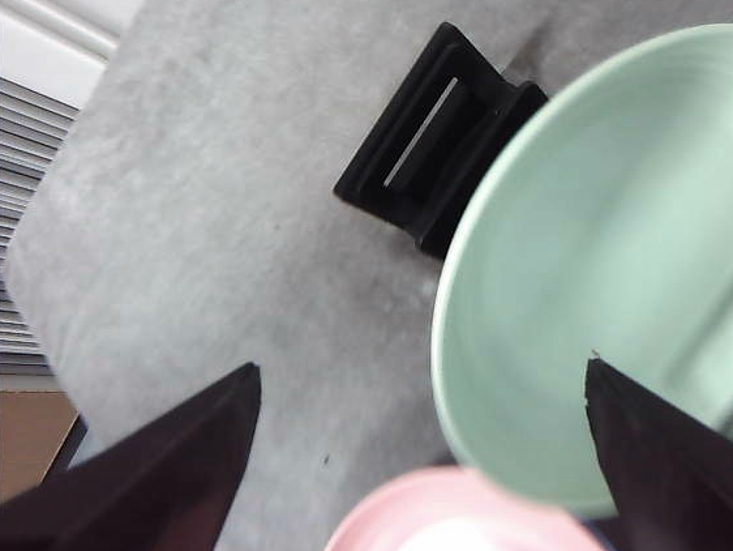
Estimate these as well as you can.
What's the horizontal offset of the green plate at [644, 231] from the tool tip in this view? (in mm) 92 mm right.
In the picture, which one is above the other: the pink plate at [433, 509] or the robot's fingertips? The robot's fingertips.
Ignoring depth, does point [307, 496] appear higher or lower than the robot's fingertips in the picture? Lower.
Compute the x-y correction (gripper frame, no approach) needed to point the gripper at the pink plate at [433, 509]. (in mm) 6 mm right and 196 mm down.
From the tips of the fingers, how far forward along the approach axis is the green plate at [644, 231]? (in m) 0.127 m.
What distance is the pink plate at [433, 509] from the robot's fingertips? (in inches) 9.9 in.
